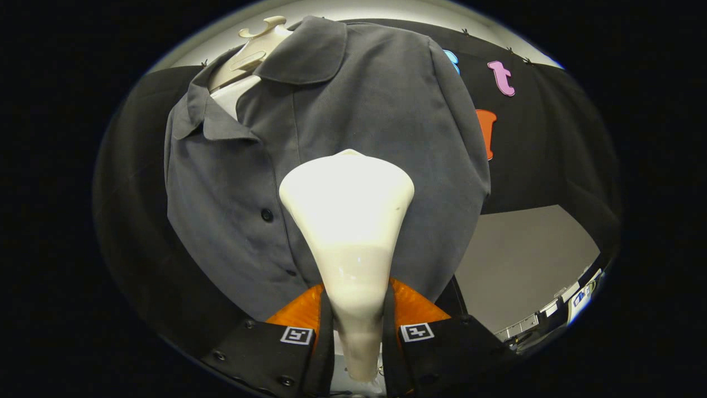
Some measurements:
Relative to the camera, the shirt located at column 341, row 109 sits at a depth of 14.9 cm.
Looking through the camera, the steamer located at column 352, row 233 is about 10.8 cm away.
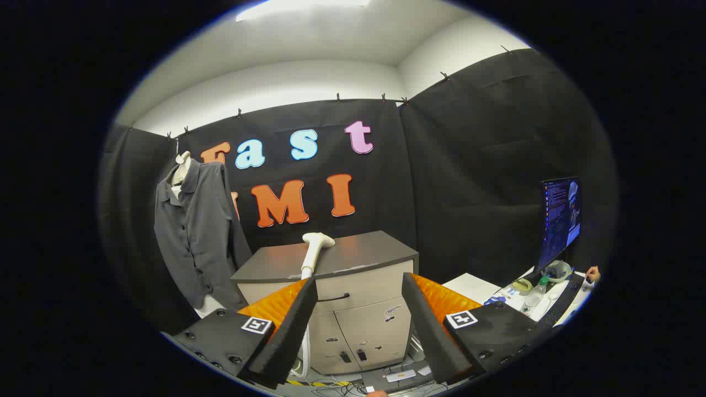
Relative to the camera, the low cabinet located at column 359, row 309 sits at a depth of 49.1 cm.
Looking through the camera, the desk located at column 474, row 286 is about 77.3 cm away.
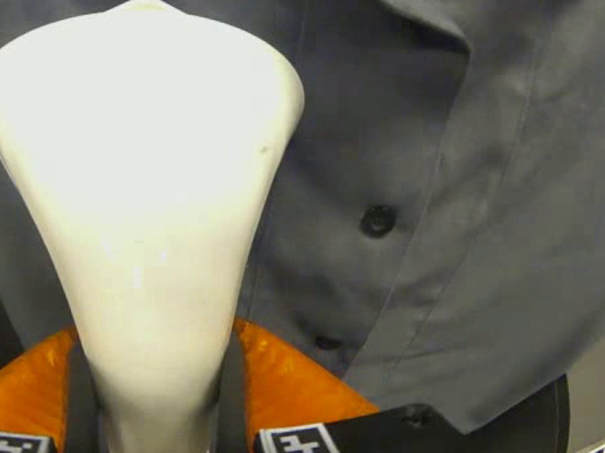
Relative to the camera, the grey shirt located at column 493, row 88 sits at a depth of 15.0 cm.
Looking through the camera, pixel column 475, row 8 is about 13.3 cm away.
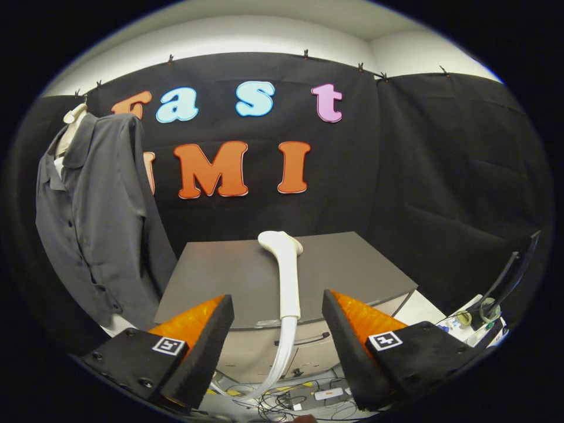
Relative to the camera, the grey cabinet located at column 225, row 276 sits at a depth of 41.6 cm.
Looking through the camera, pixel column 118, row 225 is about 28.4 cm away.
